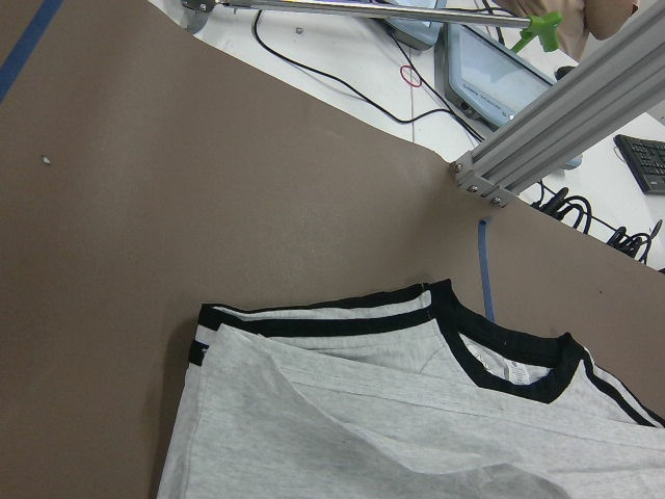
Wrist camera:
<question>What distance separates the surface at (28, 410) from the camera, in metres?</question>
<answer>0.229 metres</answer>
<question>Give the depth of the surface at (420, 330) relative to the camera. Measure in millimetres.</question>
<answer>379 millimetres</answer>
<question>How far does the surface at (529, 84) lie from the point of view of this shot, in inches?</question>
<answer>34.7 inches</answer>
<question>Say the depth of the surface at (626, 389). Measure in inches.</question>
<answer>19.0 inches</answer>
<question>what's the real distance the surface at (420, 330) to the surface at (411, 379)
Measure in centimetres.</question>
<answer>4.2 centimetres</answer>
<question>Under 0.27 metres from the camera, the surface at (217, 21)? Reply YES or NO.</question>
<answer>NO</answer>
